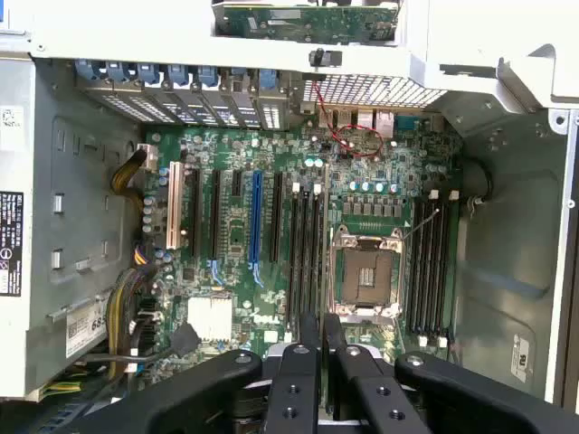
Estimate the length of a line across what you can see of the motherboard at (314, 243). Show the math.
Actual size ≈ 31.0 cm
Edges: (139, 255), (454, 235)
Size in the image = √((454 − 139)² + (255 − 235)²) = 316 px
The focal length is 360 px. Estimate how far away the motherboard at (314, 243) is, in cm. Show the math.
Distance from the camera = focal length × actual size ÷ size in the image = 360 × 31.0 ÷ 316 = 35.3 cm
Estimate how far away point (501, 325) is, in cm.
28.7
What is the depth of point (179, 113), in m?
0.309
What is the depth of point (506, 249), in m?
0.287
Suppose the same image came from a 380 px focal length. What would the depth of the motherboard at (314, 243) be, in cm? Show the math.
Distance from the camera = focal length × actual size ÷ size in the image = 380 × 31.0 ÷ 316 = 37.3 cm
